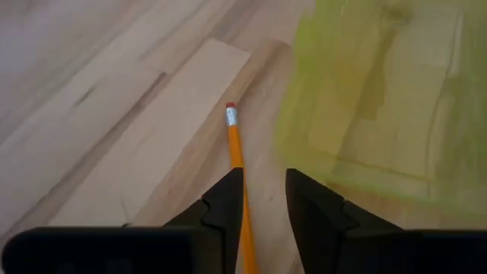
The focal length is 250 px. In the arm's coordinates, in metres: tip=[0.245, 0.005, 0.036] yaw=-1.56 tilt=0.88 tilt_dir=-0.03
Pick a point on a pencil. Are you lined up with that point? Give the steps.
Pencil: at (247, 247)
Going straight down, the gripper lands at: (258, 209)
Gap right in the image ≈ -0.007 m
Gap up in the image ≈ -0.021 m
Image right, in the arm's axes = (cos(yaw), sin(yaw)) = (cos(-1.56), sin(-1.56)) = (0.011, -1.000)
Image up, in the arm's axes = (-sin(yaw), cos(yaw)) = (1.000, 0.011)
Move = gap right × image right + gap up × image up = -0.007 × (0.011, -1.000) + (-0.021) × (1.000, 0.011) = (-0.021, 0.007) m
New position = tip + move = (0.245, 0.005) + (-0.021, 0.007) = (0.224, 0.012) m
Length of the move = √((-0.021)² + 0.007²) = 0.022 m
Lined up (within 0.02 m)? 0.022 ≥ 0.02, so no
